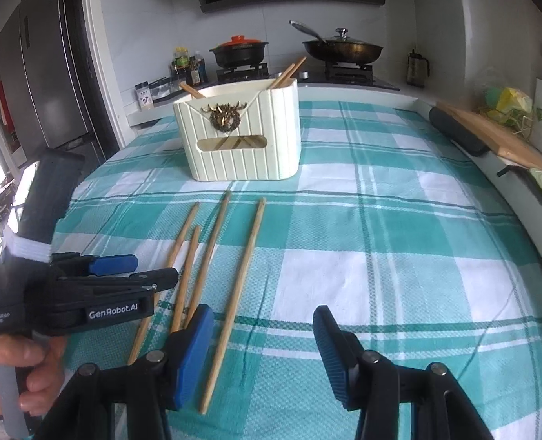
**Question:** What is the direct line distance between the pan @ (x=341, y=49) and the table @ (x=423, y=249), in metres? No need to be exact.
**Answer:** My estimate is 0.80 m.

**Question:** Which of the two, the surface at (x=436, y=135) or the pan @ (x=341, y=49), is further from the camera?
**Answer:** The pan @ (x=341, y=49) is farther.

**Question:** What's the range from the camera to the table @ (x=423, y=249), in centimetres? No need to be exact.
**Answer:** The table @ (x=423, y=249) sits about 21 cm away.

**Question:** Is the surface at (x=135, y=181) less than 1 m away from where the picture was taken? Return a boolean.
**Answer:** true

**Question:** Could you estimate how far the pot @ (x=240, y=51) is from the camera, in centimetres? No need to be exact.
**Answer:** Around 79 cm.

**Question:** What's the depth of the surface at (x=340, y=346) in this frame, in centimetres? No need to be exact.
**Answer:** It's roughly 8 cm from the lens.

